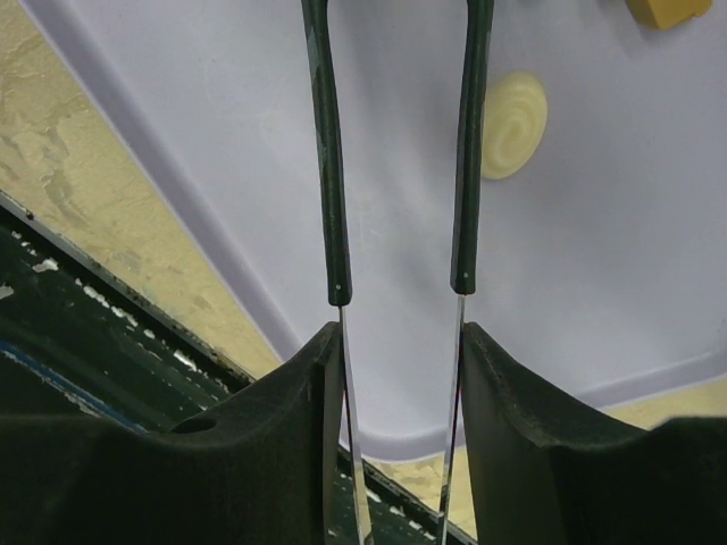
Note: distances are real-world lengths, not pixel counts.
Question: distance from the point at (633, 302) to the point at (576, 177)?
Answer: 7.0cm

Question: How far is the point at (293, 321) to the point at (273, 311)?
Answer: 1.1cm

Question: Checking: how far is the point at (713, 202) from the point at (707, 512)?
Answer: 20.3cm

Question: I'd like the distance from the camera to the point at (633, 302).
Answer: 21.4cm

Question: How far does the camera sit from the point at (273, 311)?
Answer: 23.4cm

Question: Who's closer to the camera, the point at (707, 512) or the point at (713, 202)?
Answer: The point at (707, 512)

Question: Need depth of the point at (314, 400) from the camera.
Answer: 9.2cm

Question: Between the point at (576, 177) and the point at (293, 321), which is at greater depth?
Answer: The point at (293, 321)

